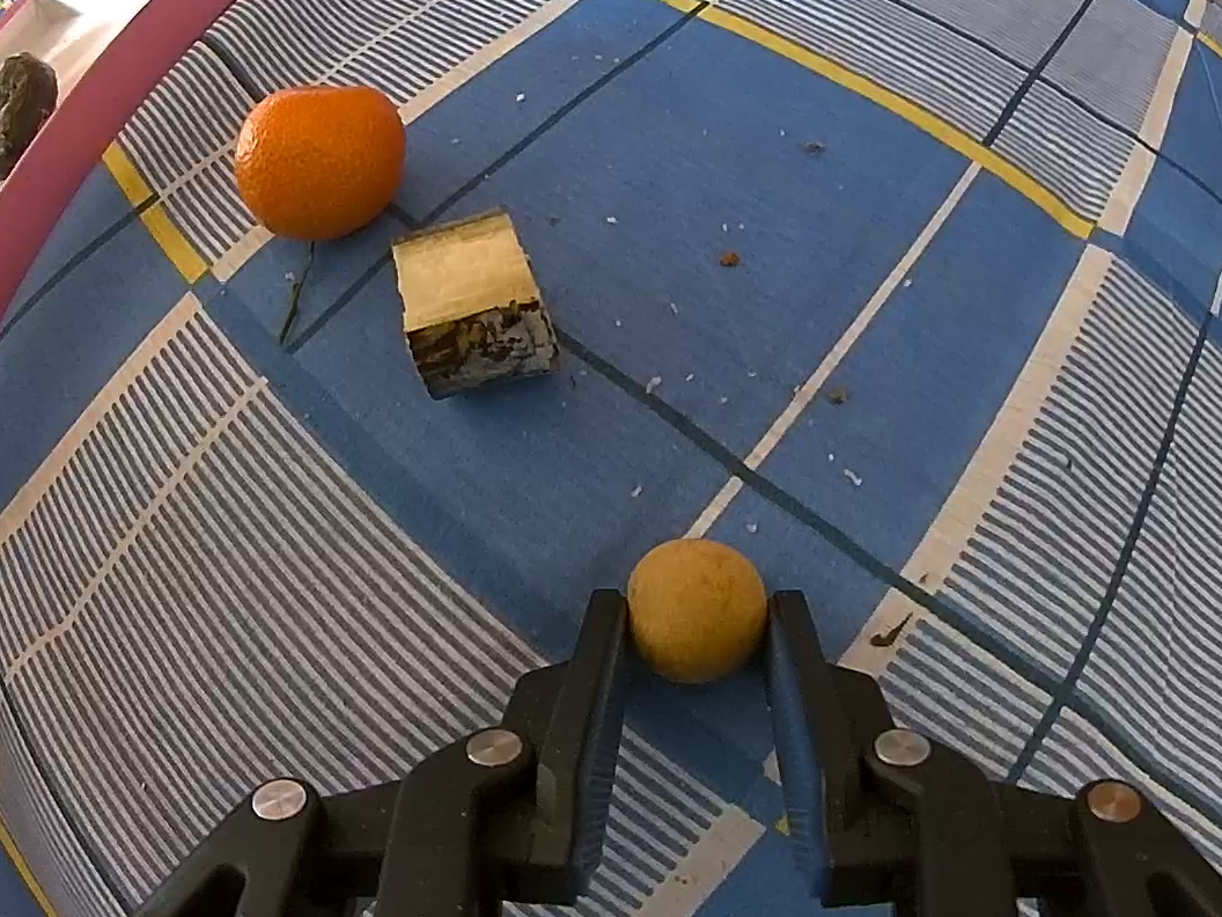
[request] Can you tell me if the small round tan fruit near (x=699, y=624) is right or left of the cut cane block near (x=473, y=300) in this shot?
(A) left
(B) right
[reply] B
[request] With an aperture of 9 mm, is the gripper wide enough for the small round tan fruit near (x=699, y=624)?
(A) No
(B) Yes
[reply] A
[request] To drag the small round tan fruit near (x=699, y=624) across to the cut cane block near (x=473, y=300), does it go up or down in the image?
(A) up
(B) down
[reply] A
